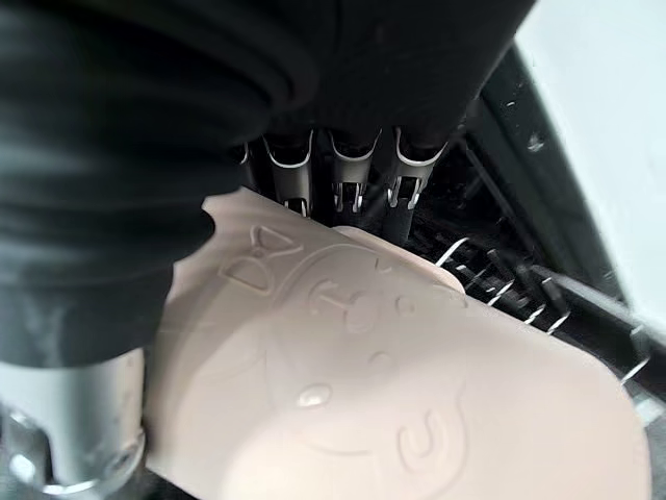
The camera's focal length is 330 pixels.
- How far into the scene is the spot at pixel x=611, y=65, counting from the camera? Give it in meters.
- 0.15 meters
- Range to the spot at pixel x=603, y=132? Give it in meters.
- 0.17 meters
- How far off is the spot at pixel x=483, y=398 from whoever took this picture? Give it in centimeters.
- 8 centimeters
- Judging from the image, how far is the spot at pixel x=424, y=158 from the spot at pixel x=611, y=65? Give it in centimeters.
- 13 centimeters
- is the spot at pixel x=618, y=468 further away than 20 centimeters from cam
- No
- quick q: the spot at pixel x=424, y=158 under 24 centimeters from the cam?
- Yes
